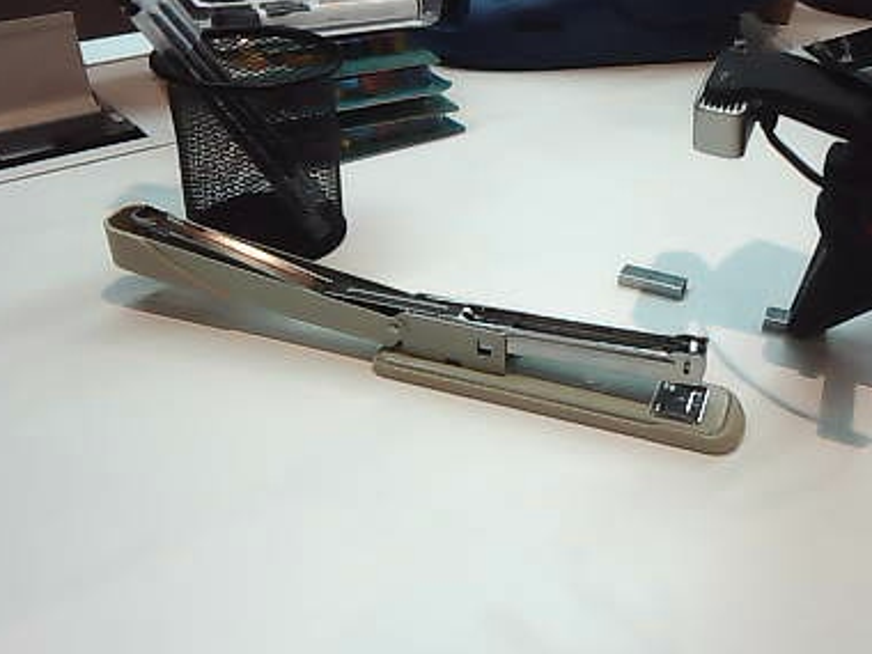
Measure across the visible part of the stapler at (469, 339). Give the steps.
True span ≈ 28.8 cm
Edge pixels: (112, 255), (738, 403)
Apparent span = sqrt((738 - 112)^2 + (403 - 255)^2) = 643 px
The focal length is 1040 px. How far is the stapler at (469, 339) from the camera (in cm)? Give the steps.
Depth = focal length * true span / apparent span = 1040 * 28.8 / 643 = 46.6 cm
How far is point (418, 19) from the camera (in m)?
0.69
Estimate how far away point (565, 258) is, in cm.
55.2
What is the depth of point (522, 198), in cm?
60.8
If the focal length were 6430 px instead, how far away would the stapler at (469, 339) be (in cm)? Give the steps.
Depth = focal length * true span / apparent span = 6430 * 28.8 / 643 = 288.0 cm
